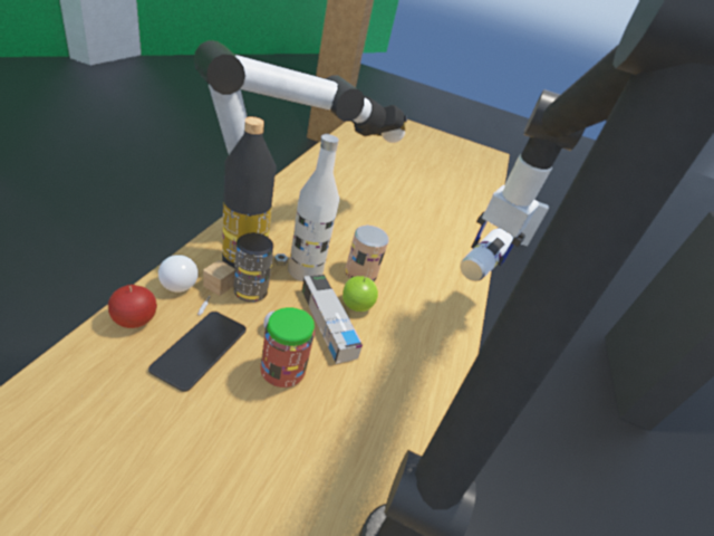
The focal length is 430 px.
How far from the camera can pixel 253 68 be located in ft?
2.38

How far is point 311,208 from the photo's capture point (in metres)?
0.80

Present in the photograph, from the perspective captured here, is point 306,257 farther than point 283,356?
Yes

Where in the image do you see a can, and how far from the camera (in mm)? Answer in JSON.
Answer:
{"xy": [366, 252], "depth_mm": 883}

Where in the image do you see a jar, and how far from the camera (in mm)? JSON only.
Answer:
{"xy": [287, 346], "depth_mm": 634}

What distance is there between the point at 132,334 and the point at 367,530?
475 millimetres

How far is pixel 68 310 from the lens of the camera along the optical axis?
1450 millimetres

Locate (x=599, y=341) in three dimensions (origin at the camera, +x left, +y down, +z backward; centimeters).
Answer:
(-109.0, 32.8, -194.3)

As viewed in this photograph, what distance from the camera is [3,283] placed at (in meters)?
1.48

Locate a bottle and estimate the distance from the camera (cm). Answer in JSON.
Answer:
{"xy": [315, 216], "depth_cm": 80.6}

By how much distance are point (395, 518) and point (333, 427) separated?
0.24 meters

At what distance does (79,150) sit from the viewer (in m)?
2.23

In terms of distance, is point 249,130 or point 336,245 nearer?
point 249,130

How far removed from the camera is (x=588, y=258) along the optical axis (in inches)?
10.70

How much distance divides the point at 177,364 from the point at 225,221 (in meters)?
0.27

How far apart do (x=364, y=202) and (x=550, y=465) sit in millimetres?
1031

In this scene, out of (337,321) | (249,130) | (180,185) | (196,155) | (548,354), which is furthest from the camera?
(196,155)

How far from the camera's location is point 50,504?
1.660ft

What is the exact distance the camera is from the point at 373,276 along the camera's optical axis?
930 mm

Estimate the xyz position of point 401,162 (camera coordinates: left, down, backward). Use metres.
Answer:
(-0.152, -0.364, -1.493)
